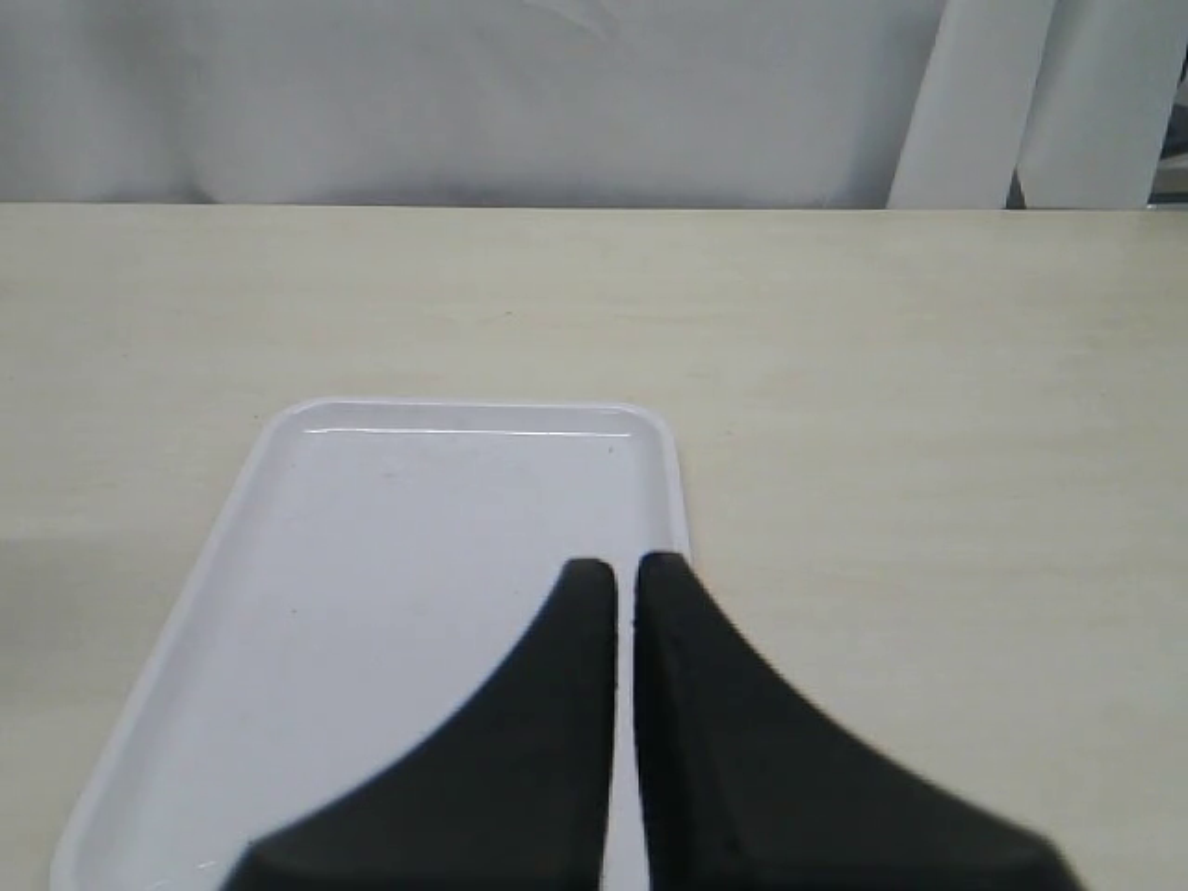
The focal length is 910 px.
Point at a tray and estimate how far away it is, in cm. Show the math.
Location: (394, 537)
Opposite edges: (113, 733), (645, 411)
Apparent size = √((645 − 113)² + (733 − 411)²) = 622 px
True size ≈ 24.7 cm
Distance from the camera = focal length × true size / apparent size = 910 × 24.7 / 622 = 36.1 cm
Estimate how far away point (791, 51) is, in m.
0.588
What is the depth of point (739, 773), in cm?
6.6
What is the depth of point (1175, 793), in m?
0.296
